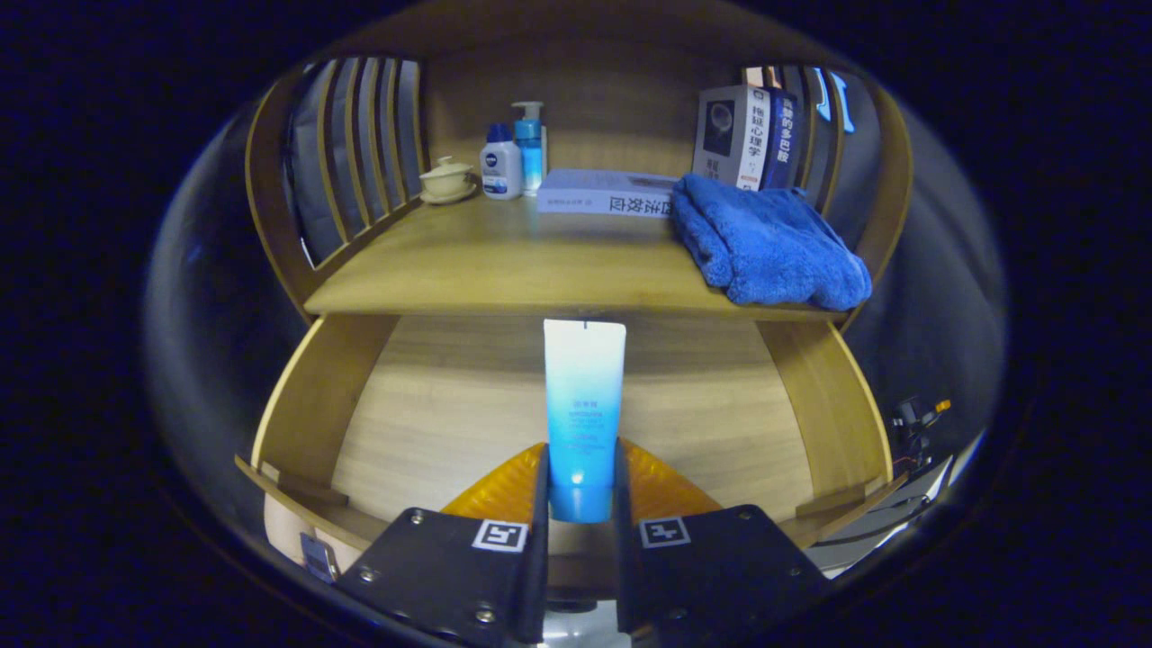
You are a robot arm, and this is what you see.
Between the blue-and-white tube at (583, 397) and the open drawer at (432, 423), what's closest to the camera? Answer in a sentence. From the camera's viewpoint, the closer of the blue-and-white tube at (583, 397) and the open drawer at (432, 423) is the blue-and-white tube.
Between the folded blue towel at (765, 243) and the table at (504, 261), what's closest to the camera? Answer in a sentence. From the camera's viewpoint, the closer of the folded blue towel at (765, 243) and the table at (504, 261) is the folded blue towel.
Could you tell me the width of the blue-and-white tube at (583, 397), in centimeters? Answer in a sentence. The breadth of the blue-and-white tube at (583, 397) is about 3.2 cm.
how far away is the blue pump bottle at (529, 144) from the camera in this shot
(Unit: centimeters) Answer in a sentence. In camera coordinates, the blue pump bottle at (529, 144) has a depth of 32.6 cm.
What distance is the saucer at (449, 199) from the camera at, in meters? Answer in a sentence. From where the picture was taken, the saucer at (449, 199) is about 0.357 m away.
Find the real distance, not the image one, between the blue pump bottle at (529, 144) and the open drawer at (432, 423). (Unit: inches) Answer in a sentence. As the crow flies, the blue pump bottle at (529, 144) to the open drawer at (432, 423) is 16.5 in.
